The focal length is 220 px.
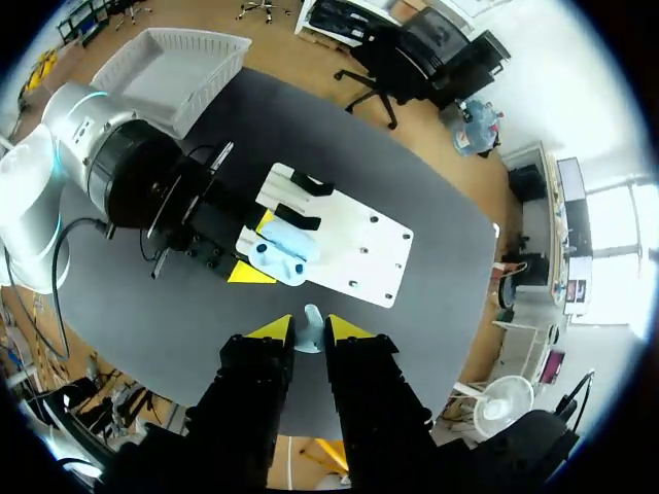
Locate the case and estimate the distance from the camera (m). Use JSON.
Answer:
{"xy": [283, 252], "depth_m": 0.165}

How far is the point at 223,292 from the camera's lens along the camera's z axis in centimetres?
30.9

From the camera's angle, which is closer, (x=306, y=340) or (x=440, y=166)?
(x=306, y=340)

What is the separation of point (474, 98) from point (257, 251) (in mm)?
2395

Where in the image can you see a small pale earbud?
(307, 333)

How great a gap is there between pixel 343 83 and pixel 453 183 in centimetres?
118.9

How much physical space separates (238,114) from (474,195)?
2052 mm

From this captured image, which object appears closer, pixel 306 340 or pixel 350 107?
pixel 306 340

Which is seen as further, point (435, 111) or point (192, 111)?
point (435, 111)

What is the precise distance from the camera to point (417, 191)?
0.434 meters

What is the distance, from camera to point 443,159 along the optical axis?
4.987 ft

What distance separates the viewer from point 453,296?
44.4 centimetres

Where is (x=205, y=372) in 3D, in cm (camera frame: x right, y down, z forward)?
(-18.9, 22.4, 28.3)

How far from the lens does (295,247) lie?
16.8cm

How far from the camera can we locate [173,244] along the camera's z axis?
145 millimetres

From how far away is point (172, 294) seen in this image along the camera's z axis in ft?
0.929

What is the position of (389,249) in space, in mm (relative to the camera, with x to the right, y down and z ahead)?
(135, 19, 392)

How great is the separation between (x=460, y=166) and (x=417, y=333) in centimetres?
183.1

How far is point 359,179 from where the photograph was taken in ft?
1.295
